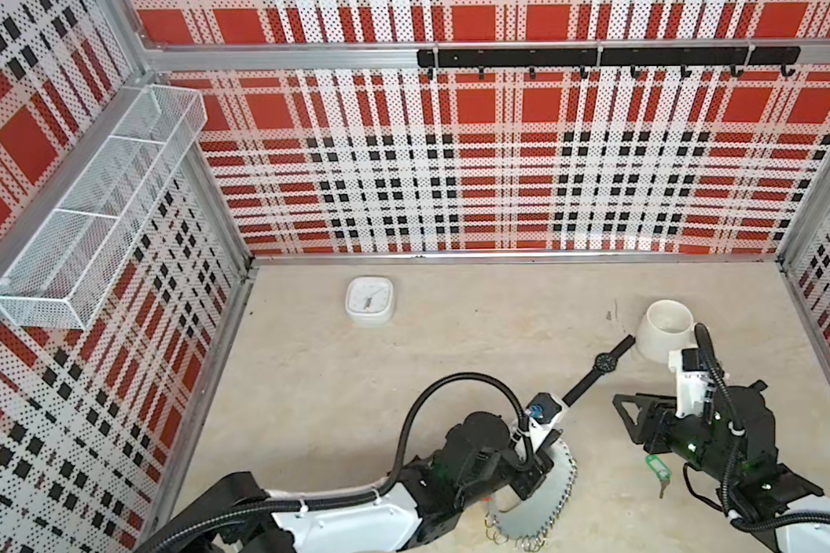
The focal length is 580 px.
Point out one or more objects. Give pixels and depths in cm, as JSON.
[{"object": "white wire mesh basket", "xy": [53, 283], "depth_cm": 69.0}, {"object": "black hook rail", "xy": [585, 59], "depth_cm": 92.0}]
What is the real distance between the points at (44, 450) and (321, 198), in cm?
64.7
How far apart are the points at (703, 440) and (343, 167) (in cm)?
82.1
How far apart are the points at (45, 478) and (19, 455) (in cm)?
5.9
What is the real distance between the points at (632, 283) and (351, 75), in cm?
67.2
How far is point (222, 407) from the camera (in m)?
1.03
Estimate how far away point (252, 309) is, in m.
1.17
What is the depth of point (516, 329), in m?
1.13
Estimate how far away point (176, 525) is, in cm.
46.7
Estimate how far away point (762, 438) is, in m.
0.64
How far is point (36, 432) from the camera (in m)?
0.72
